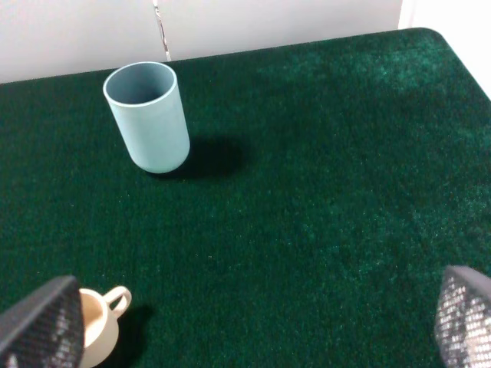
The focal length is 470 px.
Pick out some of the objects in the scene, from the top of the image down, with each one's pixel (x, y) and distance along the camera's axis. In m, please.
1. light blue cup: [143, 100], 0.512 m
2. cream mug: [100, 313], 0.398 m

